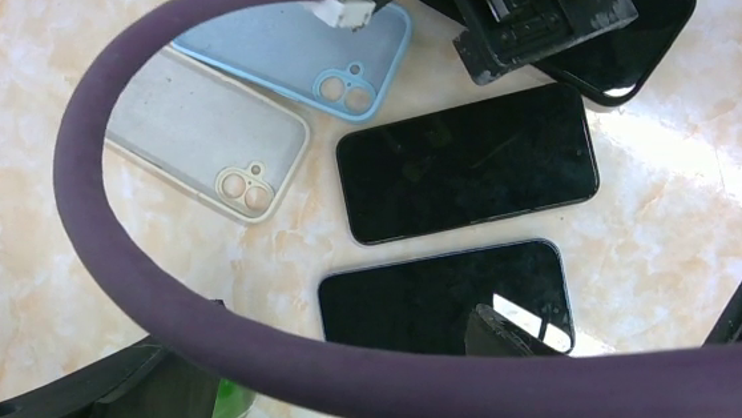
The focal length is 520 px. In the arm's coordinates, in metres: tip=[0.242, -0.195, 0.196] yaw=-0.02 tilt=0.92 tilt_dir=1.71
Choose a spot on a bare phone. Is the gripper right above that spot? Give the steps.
Bare phone: at (439, 298)
Spot straight below the gripper: (342, 319)
Gap right in the picture: about 0.023 m
Gap up in the picture: about -0.004 m
Picture right, in the arm's axes = (cos(yaw), sin(yaw)) = (cos(-0.02), sin(-0.02)) = (1.000, -0.020)
Picture up, in the arm's axes = (-sin(yaw), cos(yaw)) = (0.020, 1.000)
Move = gap right * picture right + gap up * picture up = 0.023 * (1.000, -0.020) + (-0.004) * (0.020, 1.000) = (0.023, -0.004) m
New position = tip + move = (0.242, -0.195) + (0.023, -0.004) = (0.265, -0.199) m
Length of the move = sqrt(0.023^2 + (-0.004)^2) = 0.023 m
Lined up (within 0.02 m)? 0.023 >= 0.02, so no
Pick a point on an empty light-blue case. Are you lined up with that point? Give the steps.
Empty light-blue case: at (266, 27)
Spot straight below the gripper: (342, 319)
Gap right in the picture: about -0.085 m
Gap up in the picture: about 0.170 m
Picture right, in the arm's axes = (cos(yaw), sin(yaw)) = (cos(-0.02), sin(-0.02)) = (1.000, -0.020)
Picture up, in the arm's axes = (-sin(yaw), cos(yaw)) = (0.020, 1.000)
Move = gap right * picture right + gap up * picture up = -0.085 * (1.000, -0.020) + 0.170 * (0.020, 1.000) = (-0.082, 0.172) m
New position = tip + move = (0.242, -0.195) + (-0.082, 0.172) = (0.160, -0.023) m
Length of the move = sqrt((-0.082)^2 + 0.172^2) = 0.191 m
Lined up (within 0.02 m)? 0.191 >= 0.02, so no
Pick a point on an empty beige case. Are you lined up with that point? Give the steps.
Empty beige case: at (193, 127)
Spot straight below the gripper: (342, 319)
Gap right in the picture: about -0.137 m
Gap up in the picture: about 0.108 m
Picture right, in the arm's axes = (cos(yaw), sin(yaw)) = (cos(-0.02), sin(-0.02)) = (1.000, -0.020)
Picture up, in the arm's axes = (-sin(yaw), cos(yaw)) = (0.020, 1.000)
Move = gap right * picture right + gap up * picture up = -0.137 * (1.000, -0.020) + 0.108 * (0.020, 1.000) = (-0.135, 0.111) m
New position = tip + move = (0.242, -0.195) + (-0.135, 0.111) = (0.107, -0.084) m
Length of the move = sqrt((-0.135)^2 + 0.111^2) = 0.175 m
Lined up (within 0.02 m)? 0.175 >= 0.02, so no
